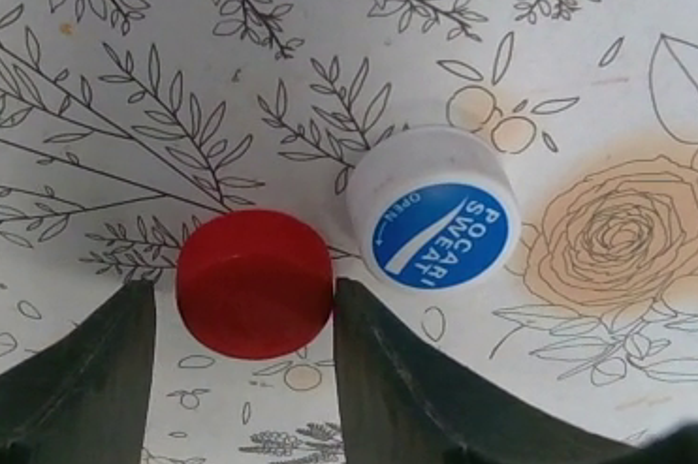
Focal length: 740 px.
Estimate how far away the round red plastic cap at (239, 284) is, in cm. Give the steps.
Actual size ≈ 2.9 cm
Opposite edges: (177, 284), (332, 284)
Size in pixels = 332 - 177 = 155 px
Distance from the camera = focal length × actual size / size in pixels = 740 × 2.9 / 155 = 13.8 cm
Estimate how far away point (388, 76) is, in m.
0.130
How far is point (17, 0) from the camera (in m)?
0.122
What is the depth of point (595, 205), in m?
0.147
